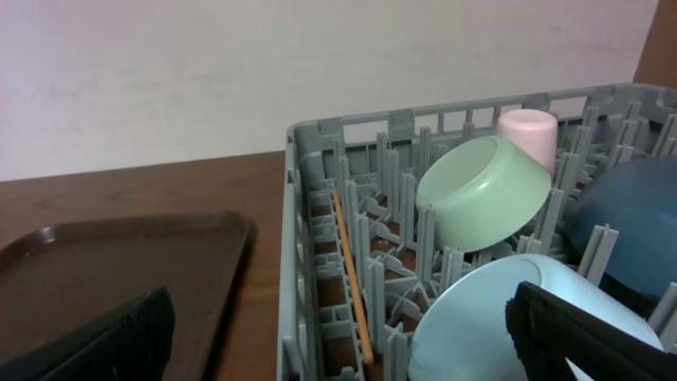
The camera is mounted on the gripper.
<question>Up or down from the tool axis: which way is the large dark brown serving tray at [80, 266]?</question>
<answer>Down</answer>
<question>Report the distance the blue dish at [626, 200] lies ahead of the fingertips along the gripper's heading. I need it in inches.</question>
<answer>6.0 inches</answer>
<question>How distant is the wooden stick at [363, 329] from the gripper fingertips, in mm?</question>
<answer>189 millimetres</answer>
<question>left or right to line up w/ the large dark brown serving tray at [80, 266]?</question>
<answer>Left</answer>
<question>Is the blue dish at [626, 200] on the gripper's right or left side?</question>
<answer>Right</answer>
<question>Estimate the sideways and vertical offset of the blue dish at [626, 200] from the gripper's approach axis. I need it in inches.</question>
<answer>Right by 8.3 inches / down by 1.5 inches</answer>
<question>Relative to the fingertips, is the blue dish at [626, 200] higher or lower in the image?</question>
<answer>Higher</answer>
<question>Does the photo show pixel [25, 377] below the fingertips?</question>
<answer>Yes</answer>
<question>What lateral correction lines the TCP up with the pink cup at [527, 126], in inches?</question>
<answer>Right by 7.7 inches</answer>
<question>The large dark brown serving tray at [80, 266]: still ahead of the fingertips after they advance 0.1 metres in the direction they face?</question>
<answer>Yes</answer>
